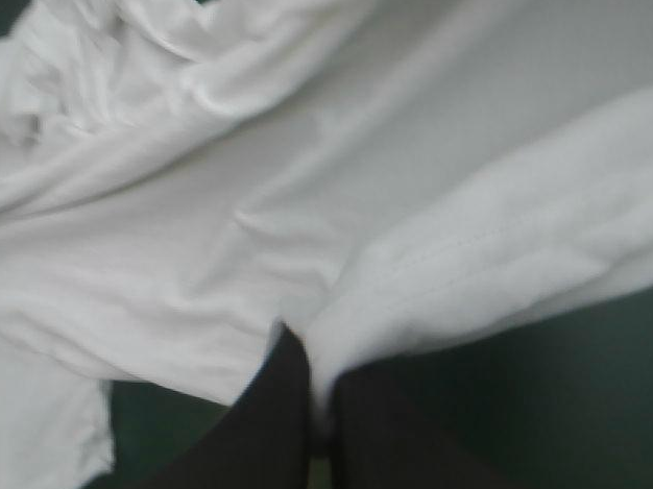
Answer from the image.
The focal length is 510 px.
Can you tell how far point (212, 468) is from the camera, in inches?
~2.6 inches
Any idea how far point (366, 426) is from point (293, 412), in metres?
~0.012 metres
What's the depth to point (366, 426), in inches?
~3.0 inches
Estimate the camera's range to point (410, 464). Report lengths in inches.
~2.6 inches
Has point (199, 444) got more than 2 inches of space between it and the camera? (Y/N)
Y
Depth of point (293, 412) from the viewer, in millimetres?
~80 millimetres
